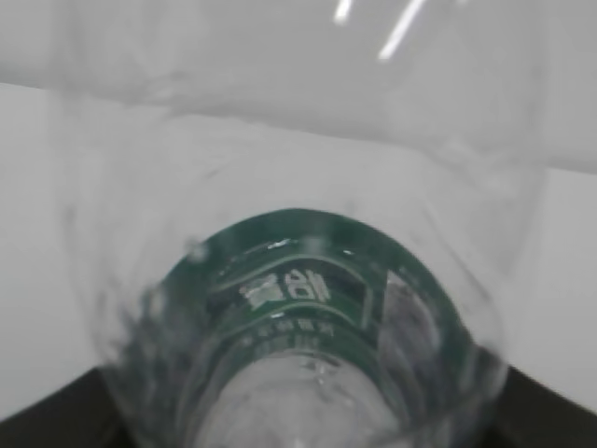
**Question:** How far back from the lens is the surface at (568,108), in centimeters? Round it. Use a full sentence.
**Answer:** The surface at (568,108) has a depth from the camera of 38 centimeters.

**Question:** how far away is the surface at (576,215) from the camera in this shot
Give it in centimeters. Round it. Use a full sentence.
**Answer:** In this image, the depth of the surface at (576,215) is roughly 32 centimeters.

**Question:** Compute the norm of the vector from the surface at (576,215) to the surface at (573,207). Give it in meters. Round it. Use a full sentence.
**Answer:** Measured point to point, the surface at (576,215) and the surface at (573,207) are 0.01 meters apart.

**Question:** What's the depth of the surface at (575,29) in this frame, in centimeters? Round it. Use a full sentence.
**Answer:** The distance between the lens and the surface at (575,29) is 34 centimeters.

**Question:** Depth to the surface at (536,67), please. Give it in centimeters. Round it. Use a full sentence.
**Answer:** The camera sees the surface at (536,67) at a depth of 36 centimeters.

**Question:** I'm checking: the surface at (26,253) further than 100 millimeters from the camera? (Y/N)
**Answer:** Y

